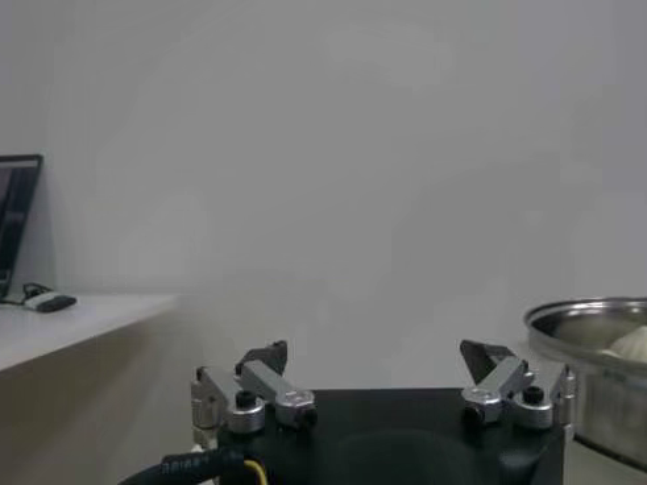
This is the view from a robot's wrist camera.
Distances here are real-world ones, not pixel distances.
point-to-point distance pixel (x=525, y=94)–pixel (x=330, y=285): 410 mm
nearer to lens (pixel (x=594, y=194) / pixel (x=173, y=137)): pixel (x=594, y=194)
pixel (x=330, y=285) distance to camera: 684 mm
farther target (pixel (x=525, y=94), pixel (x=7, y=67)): pixel (x=7, y=67)
